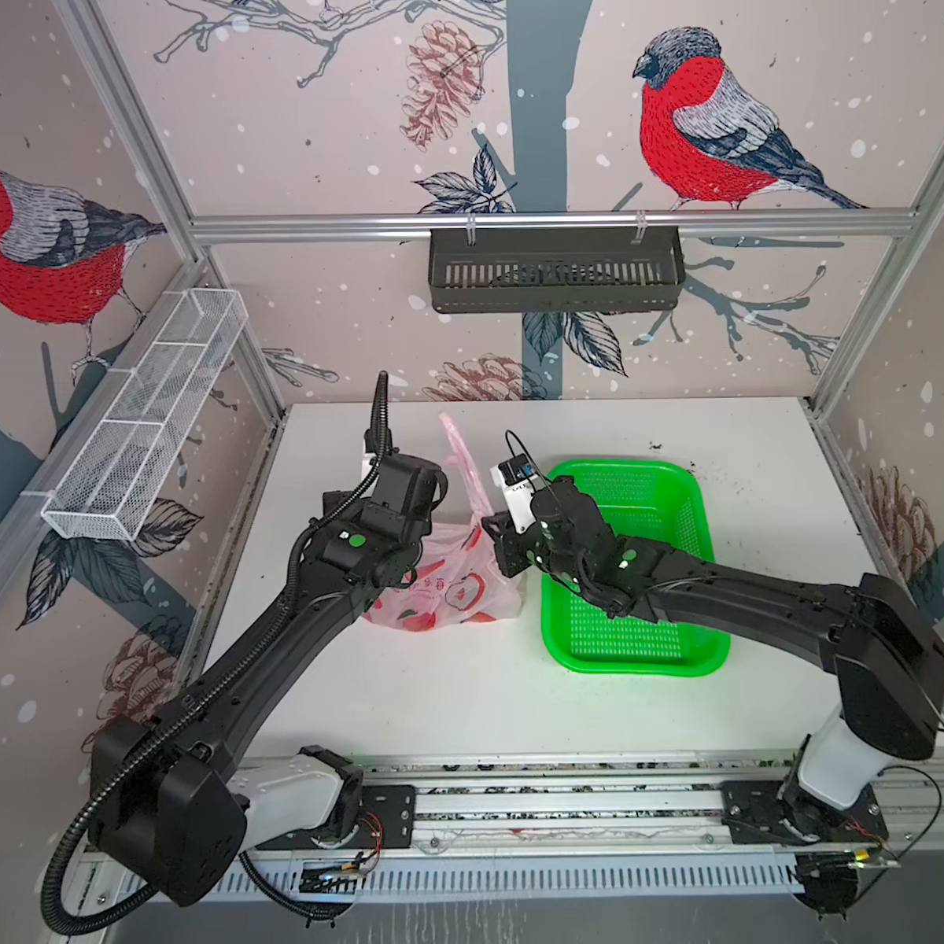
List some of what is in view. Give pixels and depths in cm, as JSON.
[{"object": "white wire mesh shelf", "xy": [145, 411], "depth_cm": 81.0}]
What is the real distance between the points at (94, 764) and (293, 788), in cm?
20.6
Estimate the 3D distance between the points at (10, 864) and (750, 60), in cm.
142.4
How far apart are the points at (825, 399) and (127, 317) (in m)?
1.322
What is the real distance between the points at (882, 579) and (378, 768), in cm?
69.2
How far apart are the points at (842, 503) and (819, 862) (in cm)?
60.9
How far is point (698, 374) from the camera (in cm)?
124.5
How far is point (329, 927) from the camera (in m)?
0.674
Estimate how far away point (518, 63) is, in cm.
82.3
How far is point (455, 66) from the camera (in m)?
0.824
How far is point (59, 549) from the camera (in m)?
0.712
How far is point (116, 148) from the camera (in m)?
0.830
